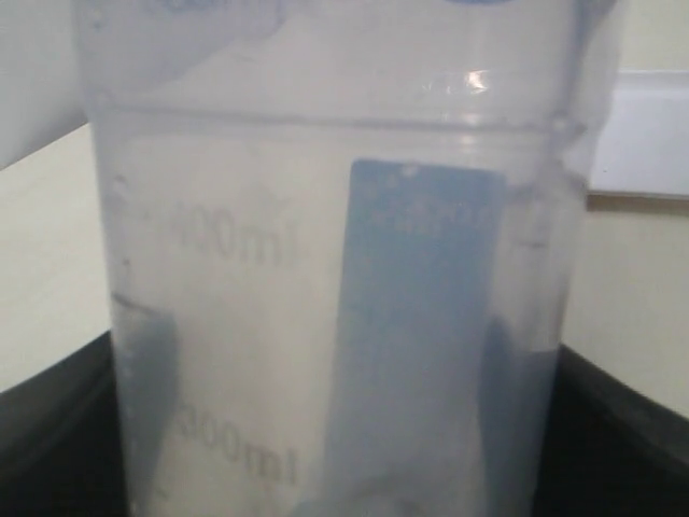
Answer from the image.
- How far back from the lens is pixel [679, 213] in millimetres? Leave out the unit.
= 262
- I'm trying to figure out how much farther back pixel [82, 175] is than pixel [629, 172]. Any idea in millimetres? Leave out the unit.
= 81
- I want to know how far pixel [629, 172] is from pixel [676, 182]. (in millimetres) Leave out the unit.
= 23
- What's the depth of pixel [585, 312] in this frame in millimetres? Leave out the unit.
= 214
